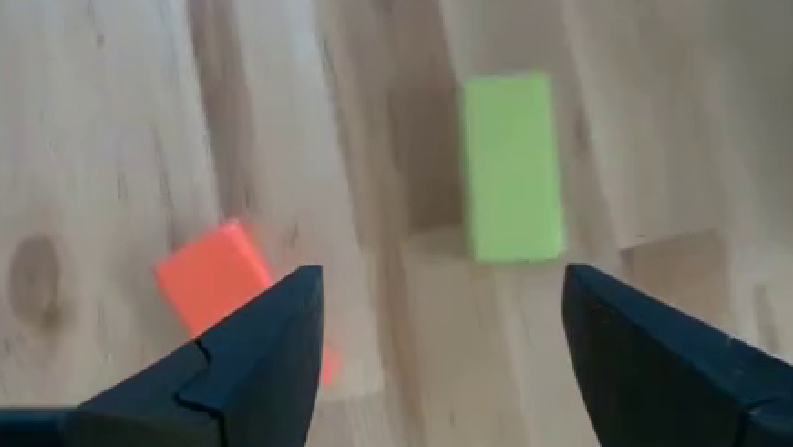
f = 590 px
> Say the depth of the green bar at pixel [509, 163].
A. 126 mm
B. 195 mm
B
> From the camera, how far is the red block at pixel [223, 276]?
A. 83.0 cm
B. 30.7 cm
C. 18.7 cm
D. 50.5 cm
C
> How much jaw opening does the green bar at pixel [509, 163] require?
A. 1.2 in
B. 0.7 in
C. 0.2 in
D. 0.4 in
A
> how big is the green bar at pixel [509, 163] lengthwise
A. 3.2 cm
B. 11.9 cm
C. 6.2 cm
C
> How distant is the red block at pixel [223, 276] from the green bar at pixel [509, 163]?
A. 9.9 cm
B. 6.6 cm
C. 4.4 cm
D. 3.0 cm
A
